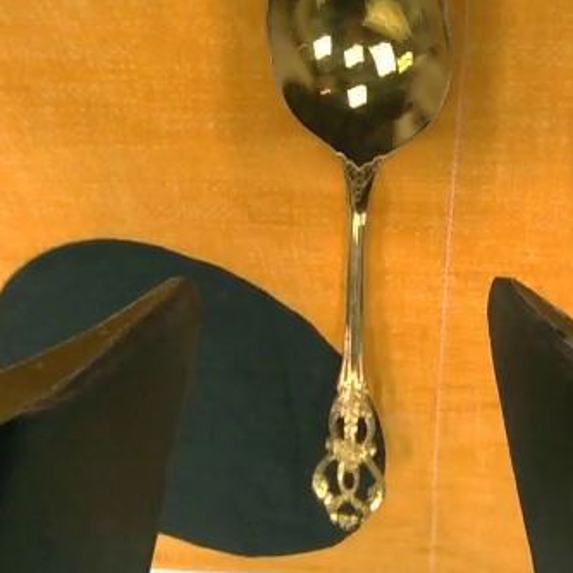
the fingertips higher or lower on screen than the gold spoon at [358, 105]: Lower.
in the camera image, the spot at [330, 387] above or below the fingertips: Below.
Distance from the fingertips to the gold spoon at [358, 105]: 4.0 centimetres.
